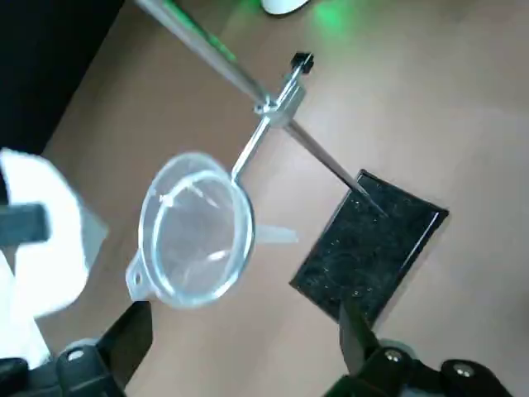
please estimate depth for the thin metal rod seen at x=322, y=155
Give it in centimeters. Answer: About 25.3 cm from the camera.
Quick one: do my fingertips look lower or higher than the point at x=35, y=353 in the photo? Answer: In the photo, the fingertips appear higher than the point at x=35, y=353.
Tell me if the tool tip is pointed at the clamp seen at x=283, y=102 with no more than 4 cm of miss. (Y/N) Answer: N
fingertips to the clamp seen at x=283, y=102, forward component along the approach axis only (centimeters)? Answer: About 4.4 cm.
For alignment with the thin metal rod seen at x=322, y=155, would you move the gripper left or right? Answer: Right, that's it.
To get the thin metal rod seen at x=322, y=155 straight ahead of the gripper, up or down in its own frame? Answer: Move the gripper up.
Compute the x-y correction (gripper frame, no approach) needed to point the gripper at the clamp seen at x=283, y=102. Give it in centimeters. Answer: Move the gripper 1.8 cm right and 10.4 cm up.
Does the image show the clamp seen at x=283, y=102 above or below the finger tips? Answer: In the image, the clamp seen at x=283, y=102 is above the finger tips.
